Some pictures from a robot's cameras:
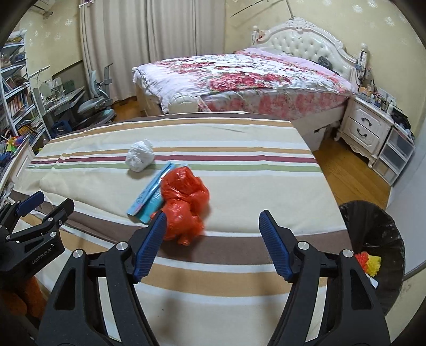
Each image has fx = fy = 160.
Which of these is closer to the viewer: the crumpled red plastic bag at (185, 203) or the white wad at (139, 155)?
The crumpled red plastic bag, I think.
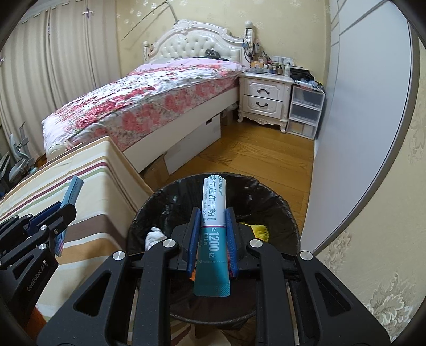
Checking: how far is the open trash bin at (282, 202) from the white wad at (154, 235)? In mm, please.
Looks like 218 mm.
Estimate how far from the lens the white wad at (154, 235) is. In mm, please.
235 mm or so.
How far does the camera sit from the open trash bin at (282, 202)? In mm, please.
I'd estimate 260 mm.
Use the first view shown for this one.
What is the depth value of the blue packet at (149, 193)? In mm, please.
Around 183 mm.
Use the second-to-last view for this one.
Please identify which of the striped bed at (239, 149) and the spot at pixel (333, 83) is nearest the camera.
The striped bed at (239, 149) is nearer.
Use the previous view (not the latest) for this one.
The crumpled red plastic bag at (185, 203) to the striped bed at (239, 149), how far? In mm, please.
About 138 mm.
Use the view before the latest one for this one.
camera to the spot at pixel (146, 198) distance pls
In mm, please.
Roughly 180 mm.
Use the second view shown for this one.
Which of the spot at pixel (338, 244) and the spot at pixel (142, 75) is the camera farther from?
The more distant is the spot at pixel (142, 75).
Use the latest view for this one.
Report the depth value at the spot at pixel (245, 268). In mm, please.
Roughly 65 mm from the viewpoint.
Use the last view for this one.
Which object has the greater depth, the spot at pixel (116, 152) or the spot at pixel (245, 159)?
Probably the spot at pixel (245, 159).
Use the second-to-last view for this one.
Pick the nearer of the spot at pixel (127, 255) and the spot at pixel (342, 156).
The spot at pixel (127, 255).
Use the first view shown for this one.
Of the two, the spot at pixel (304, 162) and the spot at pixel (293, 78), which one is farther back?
The spot at pixel (293, 78) is further away.
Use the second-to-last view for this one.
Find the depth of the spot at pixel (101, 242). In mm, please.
Estimated at 145 mm.
